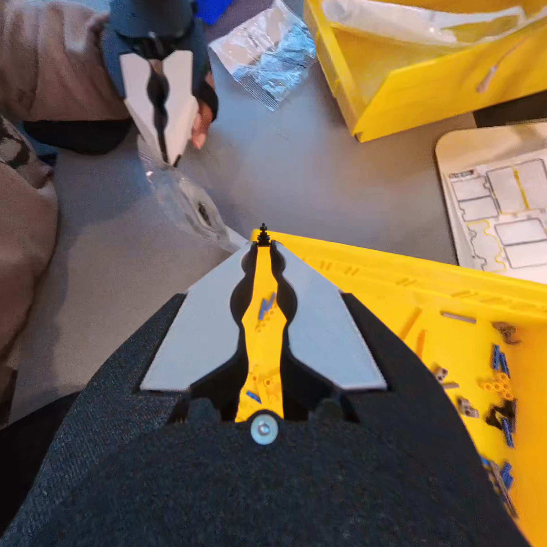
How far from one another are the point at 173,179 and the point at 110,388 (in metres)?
0.19

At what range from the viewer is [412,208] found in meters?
0.30

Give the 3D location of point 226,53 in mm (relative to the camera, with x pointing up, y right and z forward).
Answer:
(308, -66, 339)

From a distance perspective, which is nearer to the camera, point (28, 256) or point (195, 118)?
point (195, 118)

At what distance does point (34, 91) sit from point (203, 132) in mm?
254

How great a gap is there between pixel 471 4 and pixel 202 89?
0.42 m

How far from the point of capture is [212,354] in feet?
0.23

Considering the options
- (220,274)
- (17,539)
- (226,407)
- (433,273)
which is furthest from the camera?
(226,407)

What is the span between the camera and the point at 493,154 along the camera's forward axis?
0.979 feet

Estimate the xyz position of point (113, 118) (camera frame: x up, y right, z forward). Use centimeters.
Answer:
(21.8, -22.5, 34.0)

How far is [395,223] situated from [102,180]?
396 mm

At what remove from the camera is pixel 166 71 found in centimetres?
21.2

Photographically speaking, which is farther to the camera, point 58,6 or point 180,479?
point 58,6

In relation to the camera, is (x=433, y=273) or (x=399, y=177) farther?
(x=399, y=177)

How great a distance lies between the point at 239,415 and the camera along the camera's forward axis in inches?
10.26

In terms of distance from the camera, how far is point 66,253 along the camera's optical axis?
323mm

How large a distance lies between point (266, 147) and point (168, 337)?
1.048ft

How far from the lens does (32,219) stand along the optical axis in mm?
293

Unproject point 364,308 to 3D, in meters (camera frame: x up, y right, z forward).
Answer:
(-0.013, 0.032, 0.090)

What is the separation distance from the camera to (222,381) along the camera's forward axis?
0.221ft

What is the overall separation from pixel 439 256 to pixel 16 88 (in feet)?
1.84

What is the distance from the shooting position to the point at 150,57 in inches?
8.87

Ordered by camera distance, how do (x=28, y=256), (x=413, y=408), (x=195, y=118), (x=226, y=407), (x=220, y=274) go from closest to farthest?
(x=413, y=408), (x=220, y=274), (x=195, y=118), (x=226, y=407), (x=28, y=256)
